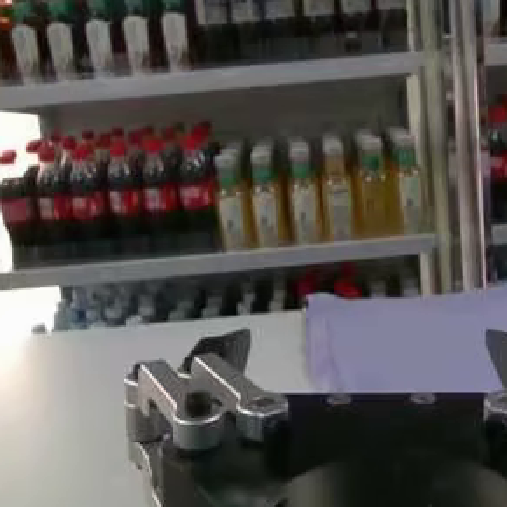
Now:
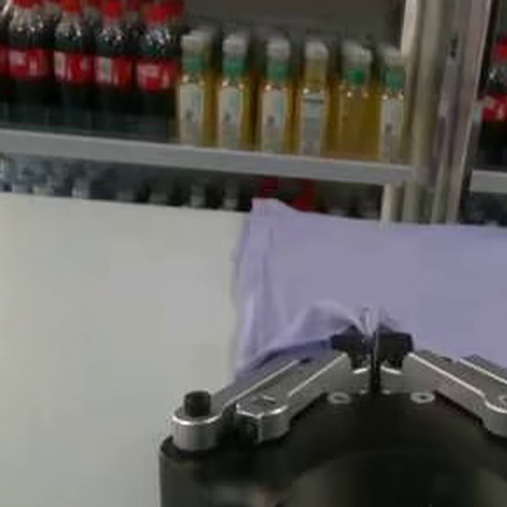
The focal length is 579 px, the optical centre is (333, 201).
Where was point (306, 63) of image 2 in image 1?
[325, 159]
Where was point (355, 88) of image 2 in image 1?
[373, 172]
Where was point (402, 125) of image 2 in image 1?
[422, 196]
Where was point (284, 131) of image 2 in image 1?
[316, 223]
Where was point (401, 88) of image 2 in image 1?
[413, 164]
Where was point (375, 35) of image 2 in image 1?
[384, 119]
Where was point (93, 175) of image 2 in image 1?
[154, 290]
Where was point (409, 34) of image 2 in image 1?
[415, 112]
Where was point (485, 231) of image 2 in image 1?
[498, 289]
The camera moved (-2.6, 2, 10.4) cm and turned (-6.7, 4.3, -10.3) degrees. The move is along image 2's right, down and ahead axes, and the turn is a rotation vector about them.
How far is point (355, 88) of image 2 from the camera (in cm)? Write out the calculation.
Same point in image 1: (373, 172)
Lens distortion: small
Without the rotation = (373, 172) rotated by (6.7, -4.3, 10.3) degrees = (341, 108)
Parallax in y = 108 - 88 = 20 px
Pixels from centre = 108 - 201 = -93 px
Depth = (focal length * move down - pixels from centre * move ahead) / parallax = (579 * 2 - (-93) * 10.4) / 20 = (1158 - (-967.2)) / 20 = 2125.2 / 20 = 106.3 cm
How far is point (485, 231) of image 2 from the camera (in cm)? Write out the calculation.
Same point in image 1: (498, 289)
Lens distortion: small
Without the rotation = (498, 289) rotated by (6.7, -4.3, 10.3) degrees = (439, 243)
Parallax in x = 439 - 485 = -46 px
Pixels from centre = 439 - 333 = 106 px
Depth = (focal length * move right - pixels from centre * move ahead) / parallax = (579 * (-2.6) - 106 * 10.4) / (-46) = (-1505.4 - 1102.4) / (-46) = -2607.8 / (-46) = 56.7 cm
